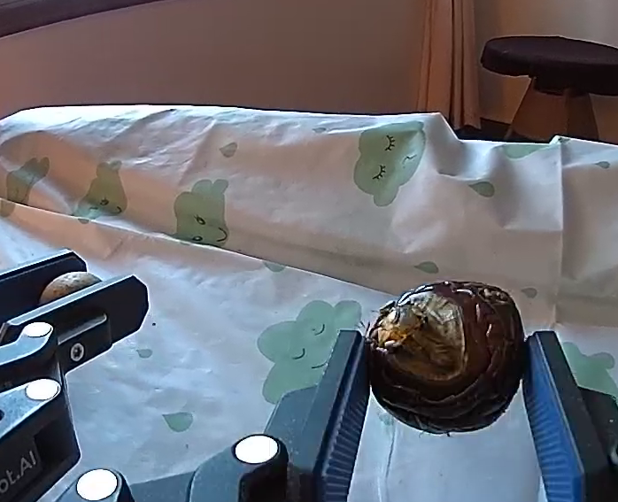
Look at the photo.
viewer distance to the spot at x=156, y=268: 12.6 inches
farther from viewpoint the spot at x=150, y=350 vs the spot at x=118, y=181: the spot at x=118, y=181
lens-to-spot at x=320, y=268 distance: 12.0 inches
